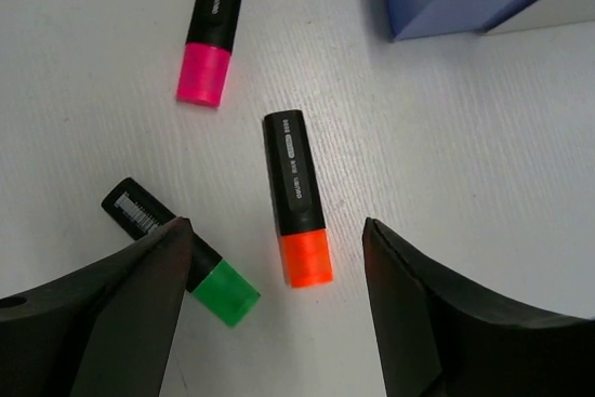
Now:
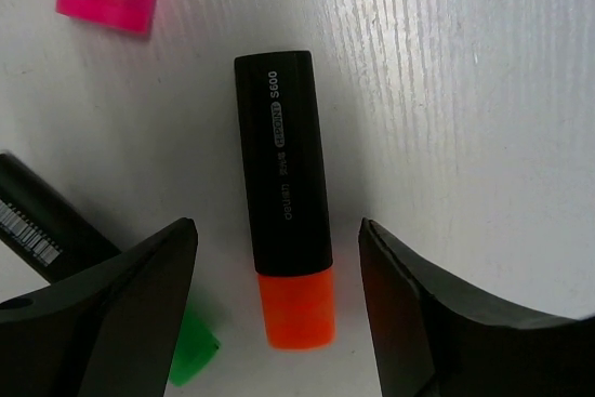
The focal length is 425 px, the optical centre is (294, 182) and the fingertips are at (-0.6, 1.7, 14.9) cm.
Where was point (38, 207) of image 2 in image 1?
[150, 205]
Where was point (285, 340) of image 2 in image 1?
[299, 278]
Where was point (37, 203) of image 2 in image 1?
[149, 203]
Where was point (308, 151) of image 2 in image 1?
[307, 159]
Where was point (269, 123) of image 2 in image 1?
[285, 146]
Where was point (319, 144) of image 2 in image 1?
[311, 156]
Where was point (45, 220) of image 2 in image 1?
[155, 212]
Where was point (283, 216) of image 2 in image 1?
[295, 196]
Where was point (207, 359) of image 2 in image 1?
[252, 304]
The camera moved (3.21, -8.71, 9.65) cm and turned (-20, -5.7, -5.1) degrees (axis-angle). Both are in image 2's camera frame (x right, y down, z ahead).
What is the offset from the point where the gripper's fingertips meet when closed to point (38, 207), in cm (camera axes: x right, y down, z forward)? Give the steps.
Match in image 1: (150, 205)
Lens distortion: small
Corrected for the turn = (150, 205) rotated by (20, 5.7, 5.1) degrees = (196, 43)
Parallax in y = 43 − 207 = -164 px
Pixels from centre = 43 − 182 = -139 px
Depth = (focal length × move down − pixels from centre × move ahead) ÷ parallax = (425 × (-8.71) − (-139) × 9.65) ÷ (-164) = (-3701.75 − (-1341.35)) ÷ (-164) = -2360.4 ÷ (-164) = 14.4 cm
Right of the camera = (x − centre x) × depth ÷ focal length = (38 − 294) × 14.4 ÷ 425 = -8.7 cm
Down from the camera = (y − centre y) × depth ÷ focal length = (207 − 182) × 14.4 ÷ 425 = 0.8 cm
Offset = (right, down, depth) − fingertips = (-8.7, 0.8, 14.4) − (-0.6, 1.7, 14.9) = (-8.1, -0.9, -0.5) cm
If I closed now, would that point be between the fingertips? no
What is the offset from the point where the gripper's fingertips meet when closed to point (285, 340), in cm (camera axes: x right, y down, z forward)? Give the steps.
Match in image 1: (299, 278)
Lens distortion: small
Corrected for the turn = (299, 278) rotated by (20, 5.7, 5.1) degrees = (340, 130)
Parallax in y = 130 − 340 = -210 px
Pixels from centre = 130 − 182 = -52 px
Depth = (focal length × move down − pixels from centre × move ahead) ÷ parallax = (425 × (-8.71) − (-52) × 9.65) ÷ (-210) = (-3701.75 − (-501.8)) ÷ (-210) = -3199.95 ÷ (-210) = 15.2 cm
Right of the camera = (x − centre x) × depth ÷ focal length = (285 − 294) × 15.2 ÷ 425 = -0.3 cm
Down from the camera = (y − centre y) × depth ÷ focal length = (340 − 182) × 15.2 ÷ 425 = 5.7 cm
Offset = (right, down, depth) − fingertips = (-0.3, 5.7, 15.2) − (-0.6, 1.7, 14.9) = (0.3, 4.0, 0.3) cm
If I closed now, would that point be between the fingertips? no
